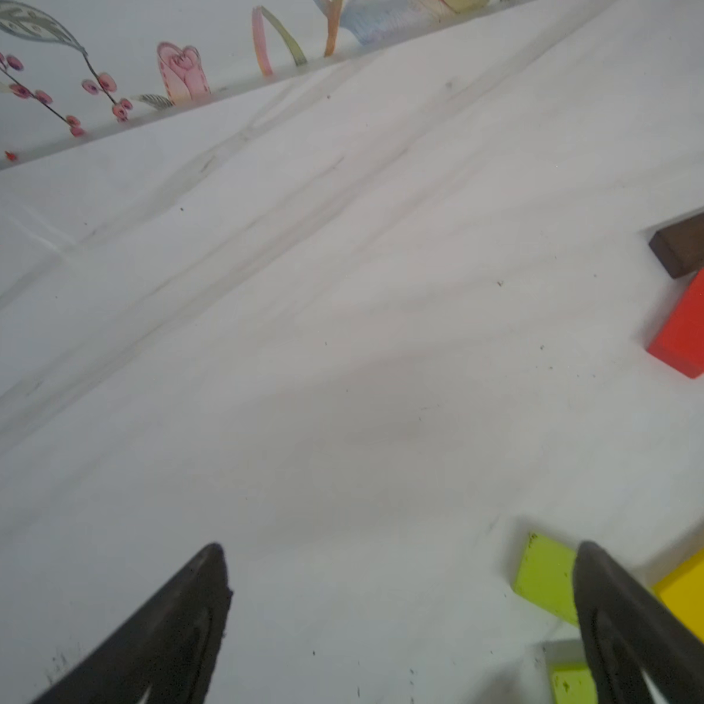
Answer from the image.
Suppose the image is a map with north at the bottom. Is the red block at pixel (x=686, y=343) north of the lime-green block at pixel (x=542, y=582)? no
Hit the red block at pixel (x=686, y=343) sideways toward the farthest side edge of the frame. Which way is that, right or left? left
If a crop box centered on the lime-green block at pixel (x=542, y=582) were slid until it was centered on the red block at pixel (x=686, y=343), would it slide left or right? right
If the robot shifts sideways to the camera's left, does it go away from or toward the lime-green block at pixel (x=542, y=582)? away from
